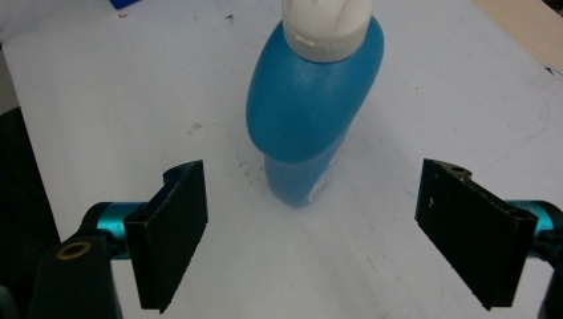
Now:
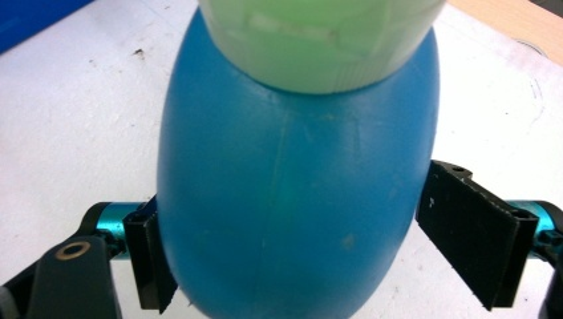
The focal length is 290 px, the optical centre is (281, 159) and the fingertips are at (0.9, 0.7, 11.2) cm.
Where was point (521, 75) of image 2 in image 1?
[536, 98]
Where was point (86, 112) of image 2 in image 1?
[186, 55]
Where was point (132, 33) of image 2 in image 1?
[227, 1]
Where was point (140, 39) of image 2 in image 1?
[232, 7]
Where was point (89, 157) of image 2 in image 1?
[183, 88]
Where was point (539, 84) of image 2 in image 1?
[549, 108]
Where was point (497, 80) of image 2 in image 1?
[512, 97]
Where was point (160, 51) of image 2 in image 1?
[245, 19]
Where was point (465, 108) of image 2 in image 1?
[474, 114]
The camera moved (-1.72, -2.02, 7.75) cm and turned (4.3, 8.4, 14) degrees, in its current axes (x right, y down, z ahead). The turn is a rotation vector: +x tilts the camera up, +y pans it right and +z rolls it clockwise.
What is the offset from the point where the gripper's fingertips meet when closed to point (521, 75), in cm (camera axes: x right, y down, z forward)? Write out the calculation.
Match in image 1: (536, 98)
Lens distortion: small
With the camera's turn undone = (536, 98) rotated by (-4.3, -8.4, -14) degrees = (449, 77)
Disparity in x = 449 - 521 = -72 px
Pixels from centre = 449 - 281 = 168 px
Depth = (focal length × move right - pixels from centre × move ahead) / disparity = (290 × (-1.72) - 168 × 7.75) / (-72) = (-498.8 - 1302) / (-72) = -1800.8 / (-72) = 25.0 cm
Right of the camera ≈ 21.0 cm
Down from the camera ≈ -7.3 cm
From the fingertips = (right, down, depth) - fingertips = (21.0, -7.3, 25.0) - (0.9, 0.7, 11.2) = (20.1, -8.0, 13.8) cm
Between the fingers? no
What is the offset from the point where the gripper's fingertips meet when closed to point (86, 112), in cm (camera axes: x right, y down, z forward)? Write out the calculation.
Match in image 1: (186, 55)
Lens distortion: small
With the camera's turn undone = (186, 55) rotated by (-4.3, -8.4, -14) degrees = (118, 105)
Disparity in x = 118 - 86 = 32 px
Pixels from centre = 118 - 281 = -163 px
Depth = (focal length × move right - pixels from centre × move ahead) / disparity = (290 × (-1.72) - (-163) × 7.75) / 32 = (-498.8 - (-1263.25)) / 32 = 764.45 / 32 = 23.9 cm
Right of the camera = (x - centre x) × depth / focal length = (86 - 281) × 23.9 / 290 = -16.1 cm
Down from the camera = (y - centre y) × depth / focal length = (112 - 159) × 23.9 / 290 = -3.9 cm
From the fingertips = (right, down, depth) - fingertips = (-16.1, -3.9, 23.9) - (0.9, 0.7, 11.2) = (-17.0, -4.6, 12.7) cm
Between the fingers? no
